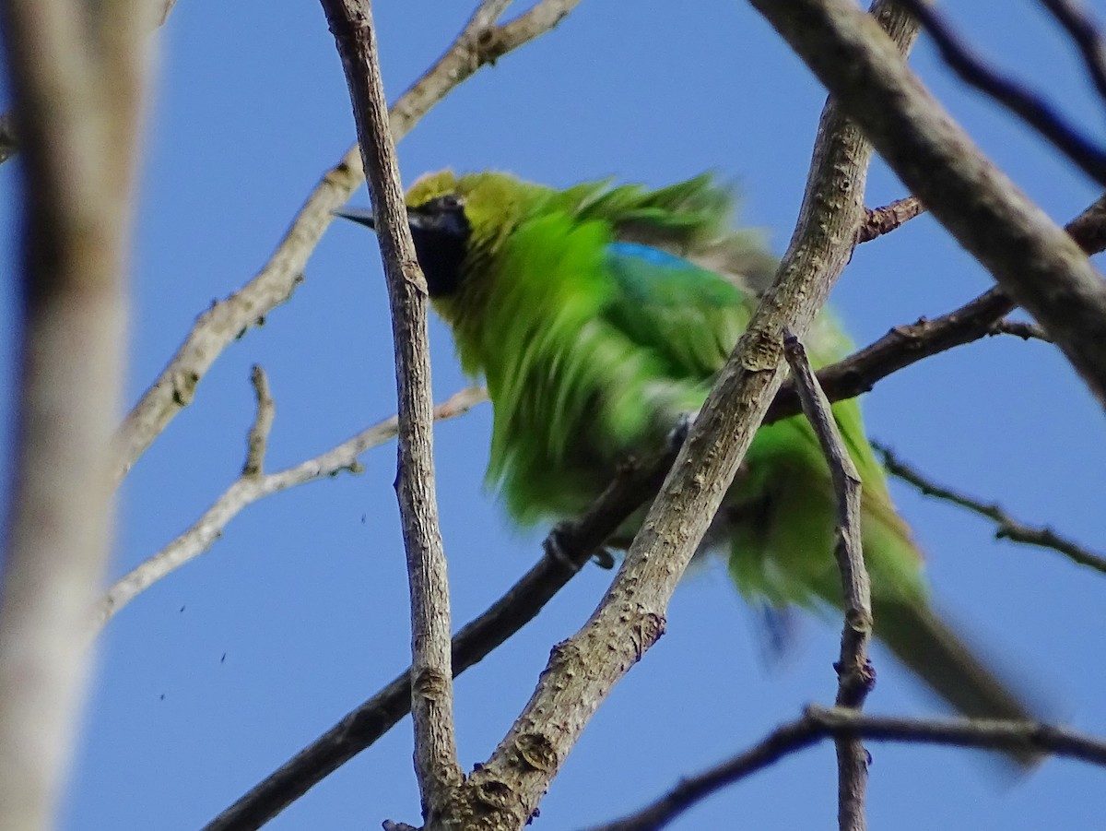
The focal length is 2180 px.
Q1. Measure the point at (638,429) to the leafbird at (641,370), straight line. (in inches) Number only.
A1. 0.5

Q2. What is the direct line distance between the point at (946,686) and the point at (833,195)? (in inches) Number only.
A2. 5.8

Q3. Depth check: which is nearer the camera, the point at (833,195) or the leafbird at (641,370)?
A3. point at (833,195)

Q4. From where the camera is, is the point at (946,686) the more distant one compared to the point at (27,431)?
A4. Yes.

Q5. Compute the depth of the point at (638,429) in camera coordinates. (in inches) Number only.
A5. 17.4

